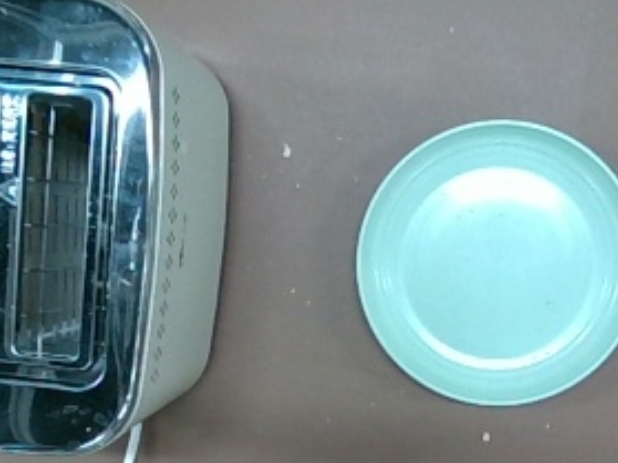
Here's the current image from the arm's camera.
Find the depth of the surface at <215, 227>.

Looking through the camera, the surface at <215, 227> is about 59.4 centimetres away.

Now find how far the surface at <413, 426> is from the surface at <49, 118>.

The surface at <49, 118> and the surface at <413, 426> are 32.7 centimetres apart.

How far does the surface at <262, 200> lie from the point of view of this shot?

The z-distance from the camera to the surface at <262, 200> is 63.5 centimetres.

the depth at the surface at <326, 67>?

The distance between the camera and the surface at <326, 67> comes out to 62.9 centimetres.

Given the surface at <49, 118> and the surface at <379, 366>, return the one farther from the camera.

Comparing the surface at <379, 366> and the surface at <49, 118>, the more distant object is the surface at <379, 366>.

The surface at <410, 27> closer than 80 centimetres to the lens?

Yes.

